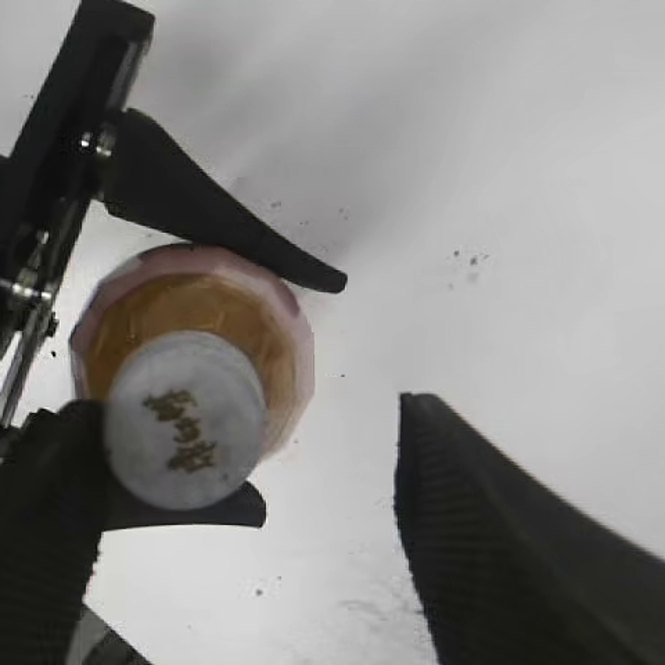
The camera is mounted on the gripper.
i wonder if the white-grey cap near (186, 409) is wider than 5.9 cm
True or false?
false
